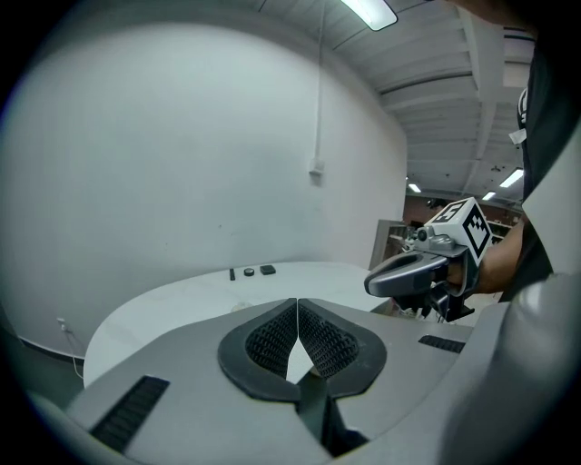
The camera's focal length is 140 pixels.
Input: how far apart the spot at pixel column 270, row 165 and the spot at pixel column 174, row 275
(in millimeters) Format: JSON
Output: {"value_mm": 703}
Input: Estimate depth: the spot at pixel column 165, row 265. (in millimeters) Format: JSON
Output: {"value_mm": 476}
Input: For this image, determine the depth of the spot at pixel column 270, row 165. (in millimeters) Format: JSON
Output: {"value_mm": 651}
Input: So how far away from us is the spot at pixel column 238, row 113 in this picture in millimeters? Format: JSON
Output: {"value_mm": 504}
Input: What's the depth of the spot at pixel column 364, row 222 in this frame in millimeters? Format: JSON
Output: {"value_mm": 1222}
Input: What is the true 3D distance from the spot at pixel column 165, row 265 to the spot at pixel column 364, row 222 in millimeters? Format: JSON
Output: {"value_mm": 1483}
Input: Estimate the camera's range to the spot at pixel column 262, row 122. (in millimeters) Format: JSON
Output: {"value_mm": 574}
